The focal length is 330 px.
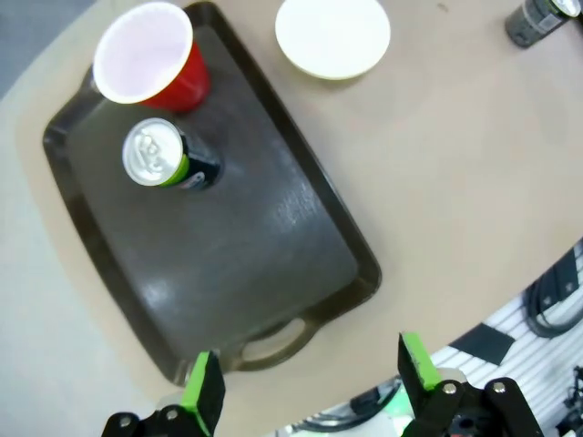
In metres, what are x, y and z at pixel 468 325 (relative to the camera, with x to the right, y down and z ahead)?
(0.235, 0.128, 0.365)

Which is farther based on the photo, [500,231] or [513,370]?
[513,370]

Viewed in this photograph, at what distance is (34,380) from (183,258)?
0.371 m

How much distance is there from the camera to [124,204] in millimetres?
337

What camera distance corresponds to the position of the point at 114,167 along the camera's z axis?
0.334m

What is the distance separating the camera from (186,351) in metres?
0.355

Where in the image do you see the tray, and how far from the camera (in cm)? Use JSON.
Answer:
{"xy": [237, 264], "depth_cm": 34.3}

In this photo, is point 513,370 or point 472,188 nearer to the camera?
point 472,188

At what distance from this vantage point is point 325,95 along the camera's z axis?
34.2 centimetres

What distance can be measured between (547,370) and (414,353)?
0.678m

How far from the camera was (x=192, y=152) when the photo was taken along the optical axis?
0.258 meters

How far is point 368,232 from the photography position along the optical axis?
1.167 ft

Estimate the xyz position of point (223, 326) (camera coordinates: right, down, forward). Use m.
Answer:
(-0.067, 0.111, 0.349)

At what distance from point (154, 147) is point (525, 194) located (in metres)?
0.437

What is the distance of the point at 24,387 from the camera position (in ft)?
1.244

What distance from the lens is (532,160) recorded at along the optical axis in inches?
13.99

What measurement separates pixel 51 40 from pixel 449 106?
53.3 cm
